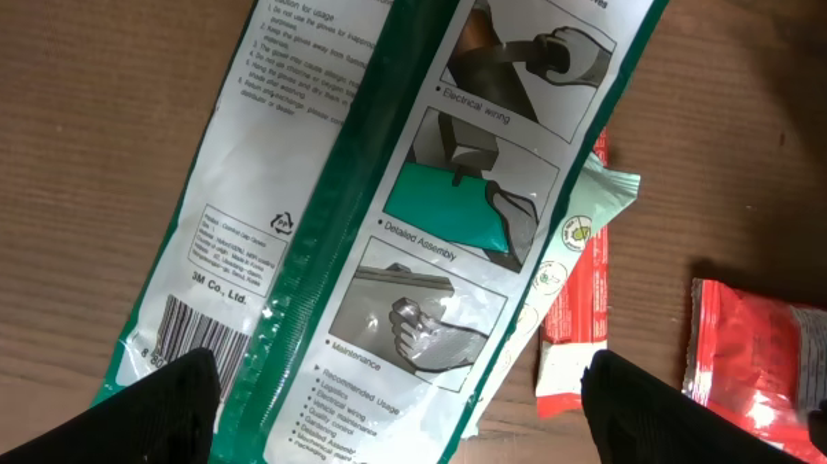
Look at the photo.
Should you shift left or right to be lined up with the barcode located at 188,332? left
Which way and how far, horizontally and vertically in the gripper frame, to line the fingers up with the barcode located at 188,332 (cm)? left: 7.7 cm; down: 3.9 cm
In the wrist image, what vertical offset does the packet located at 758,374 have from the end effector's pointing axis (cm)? down: 6.2 cm
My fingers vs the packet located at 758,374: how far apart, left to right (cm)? right: 14.6 cm
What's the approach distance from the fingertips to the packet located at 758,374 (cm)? 6.1 cm
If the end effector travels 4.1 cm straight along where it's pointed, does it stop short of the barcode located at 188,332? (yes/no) yes
